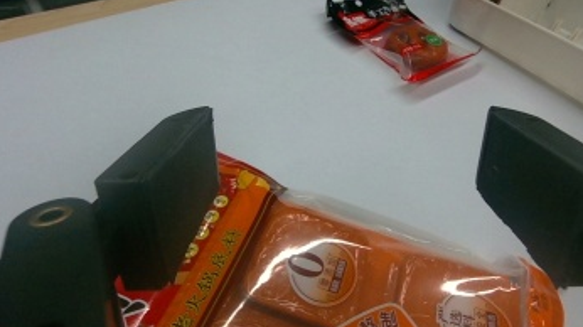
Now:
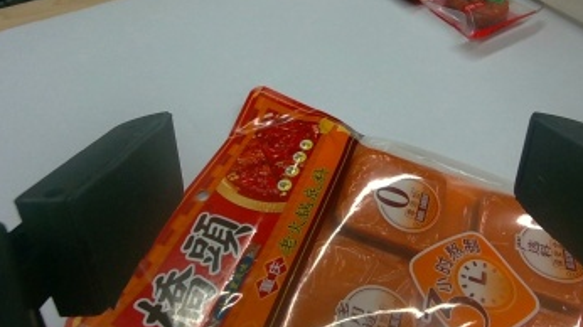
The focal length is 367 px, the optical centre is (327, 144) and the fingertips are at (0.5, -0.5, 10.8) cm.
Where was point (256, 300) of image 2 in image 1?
out of view
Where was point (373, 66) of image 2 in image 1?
[305, 110]
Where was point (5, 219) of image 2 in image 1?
out of view
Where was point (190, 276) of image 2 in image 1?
out of view
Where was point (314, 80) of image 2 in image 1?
[240, 125]
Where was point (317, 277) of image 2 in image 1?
out of view
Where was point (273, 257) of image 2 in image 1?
out of view
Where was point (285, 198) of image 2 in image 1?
[189, 265]
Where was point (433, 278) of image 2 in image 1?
out of view
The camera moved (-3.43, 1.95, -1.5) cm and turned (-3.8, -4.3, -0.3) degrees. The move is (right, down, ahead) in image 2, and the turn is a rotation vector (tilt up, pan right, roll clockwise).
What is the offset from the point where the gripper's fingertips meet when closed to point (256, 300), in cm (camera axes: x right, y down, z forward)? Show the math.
Match in image 1: out of view, so can't triangulate
Estimated depth ≈ 17.5 cm
Right of the camera = (x - centre x) × depth / focal length = (256 - 327) × 17.5 / 367 = -3.4 cm
Down from the camera = (y - centre y) × depth / focal length = (300 - 144) × 17.5 / 367 = 7.4 cm
From the fingertips = (right, down, depth) - fingertips = (-3.4, 7.4, 17.5) - (0.5, -0.5, 10.8) = (-3.9, 7.9, 6.7) cm
Is that point where the fingertips would close? no
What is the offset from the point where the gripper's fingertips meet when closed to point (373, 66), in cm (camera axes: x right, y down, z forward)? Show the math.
Match in image 1: (305, 110)
Lens distortion: small
Corrected for the turn = (305, 110) rotated by (3.8, 4.3, 0.3) degrees = (333, 85)
Disparity in x = 333 - 373 = -40 px
Pixels from centre = 333 - 327 = 6 px
Depth = (focal length × move right - pixels from centre × move ahead) / disparity = (367 × (-3.43) - 6 × (-1.5)) / (-40) = (-1258.81 - (-9)) / (-40) = -1249.81 / (-40) = 31.2 cm
Right of the camera = (x - centre x) × depth / focal length = (373 - 327) × 31.2 / 367 = 3.9 cm
Down from the camera = (y - centre y) × depth / focal length = (66 - 144) × 31.2 / 367 = -6.6 cm
From the fingertips = (right, down, depth) - fingertips = (3.9, -6.6, 31.2) - (0.5, -0.5, 10.8) = (3.4, -6.1, 20.4) cm
Is that point where the fingertips would close? no
